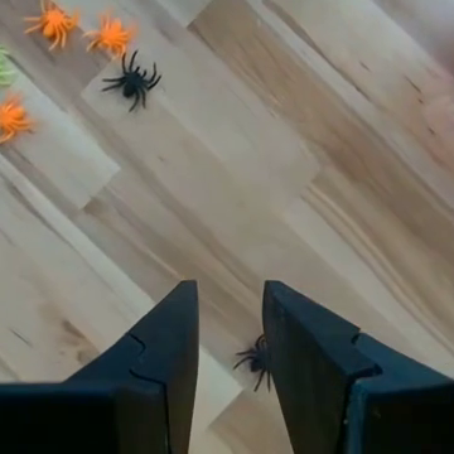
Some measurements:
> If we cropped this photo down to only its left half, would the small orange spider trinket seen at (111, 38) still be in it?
yes
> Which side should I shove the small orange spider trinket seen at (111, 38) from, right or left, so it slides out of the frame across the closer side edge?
right
